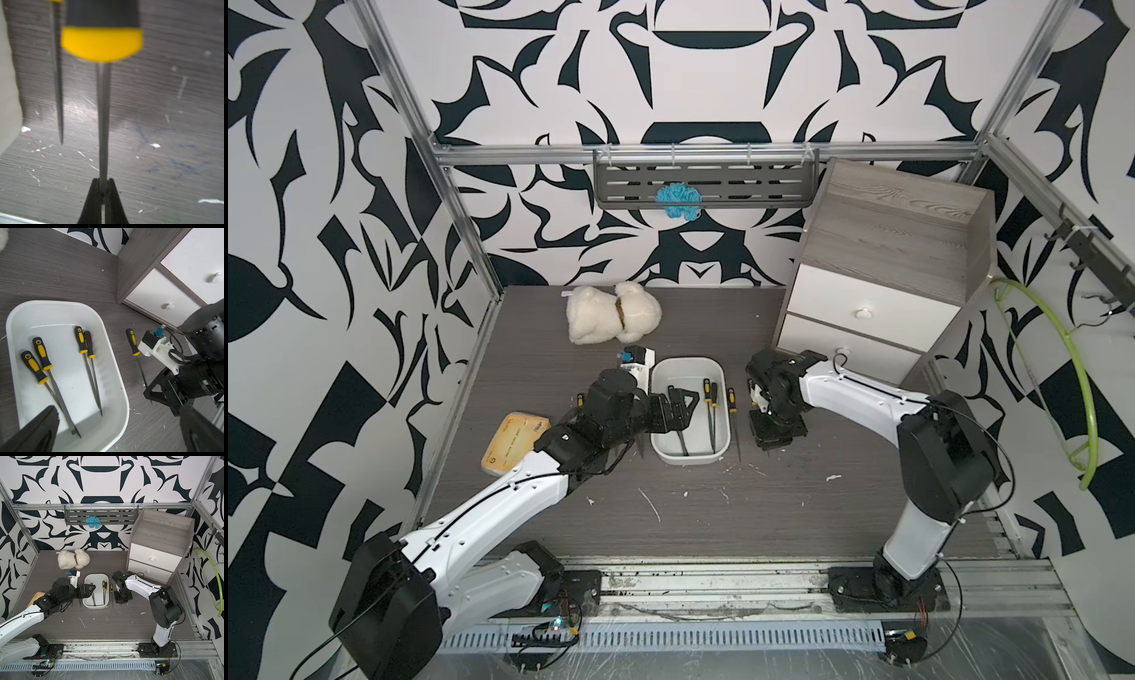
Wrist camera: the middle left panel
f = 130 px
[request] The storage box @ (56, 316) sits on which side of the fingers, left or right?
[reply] Left.
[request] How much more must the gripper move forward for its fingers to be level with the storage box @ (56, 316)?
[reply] About 195 mm.
